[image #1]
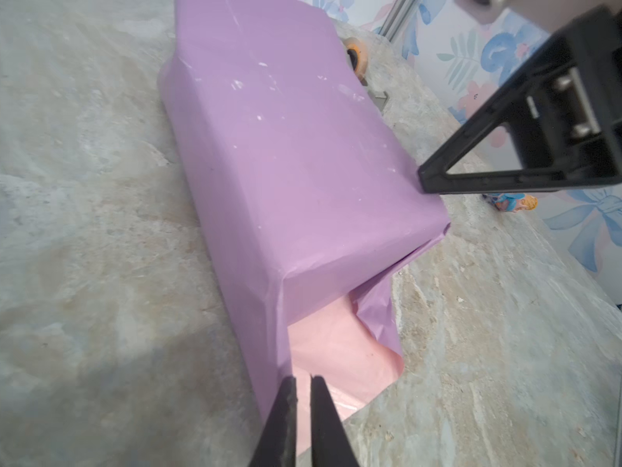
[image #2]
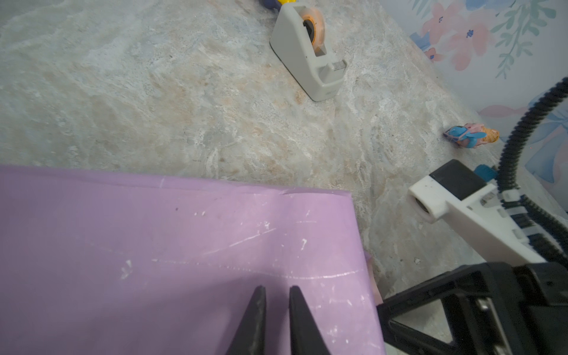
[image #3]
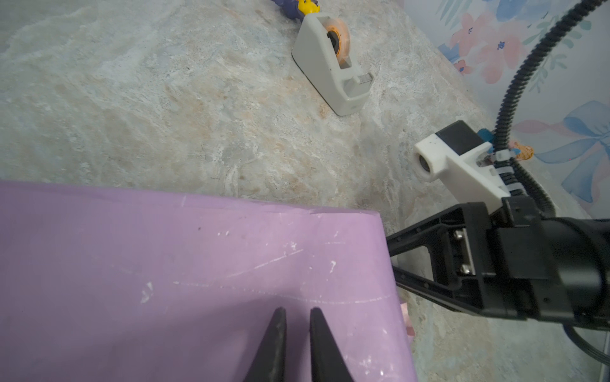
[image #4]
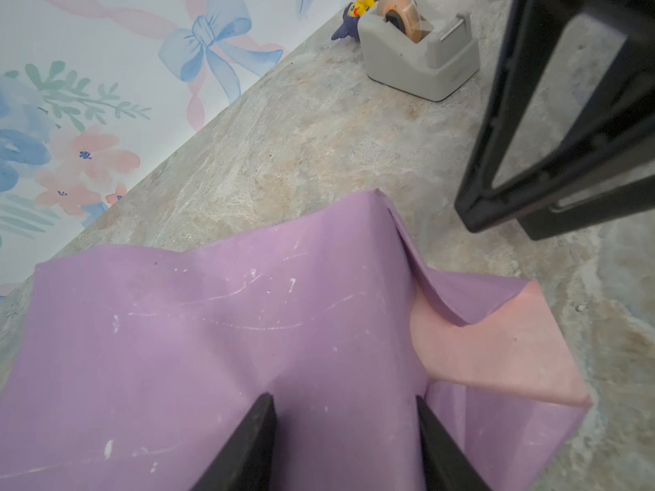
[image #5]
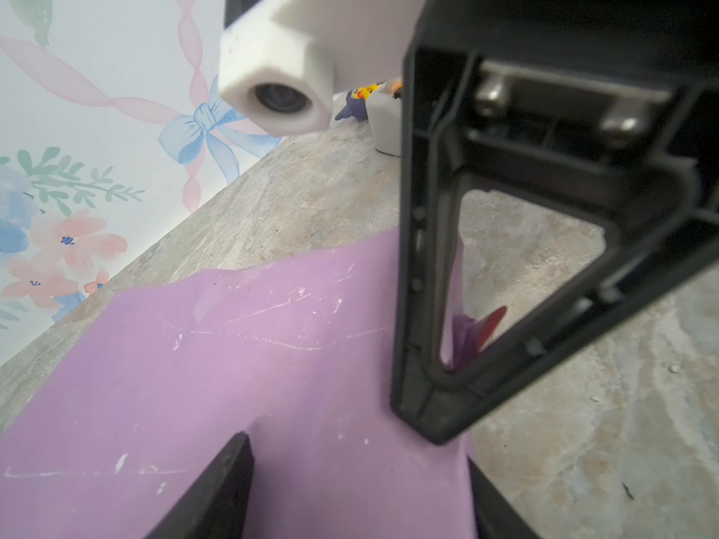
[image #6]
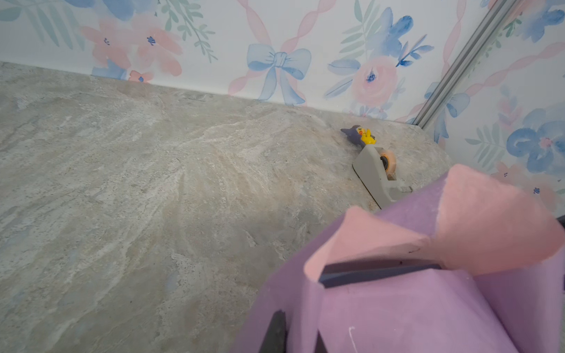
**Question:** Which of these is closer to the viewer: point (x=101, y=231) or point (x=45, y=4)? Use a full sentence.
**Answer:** In this photo, of point (x=101, y=231) and point (x=45, y=4), the one closer to the camera is point (x=101, y=231).

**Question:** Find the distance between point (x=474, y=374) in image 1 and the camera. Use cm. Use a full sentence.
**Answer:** In camera coordinates, point (x=474, y=374) in image 1 has a depth of 22.4 cm.

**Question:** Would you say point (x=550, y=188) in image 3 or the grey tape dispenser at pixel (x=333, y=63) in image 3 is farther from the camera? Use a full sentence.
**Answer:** Measured from the camera, the farther of point (x=550, y=188) in image 3 and the grey tape dispenser at pixel (x=333, y=63) in image 3 is point (x=550, y=188) in image 3.

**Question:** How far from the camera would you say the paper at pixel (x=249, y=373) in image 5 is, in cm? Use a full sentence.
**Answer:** The distance between the lens and the paper at pixel (x=249, y=373) in image 5 is 11.4 cm.

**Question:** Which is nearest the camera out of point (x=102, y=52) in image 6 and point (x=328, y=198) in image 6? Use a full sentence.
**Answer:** Of the two, point (x=102, y=52) in image 6 and point (x=328, y=198) in image 6, the one nearest the camera is point (x=328, y=198) in image 6.

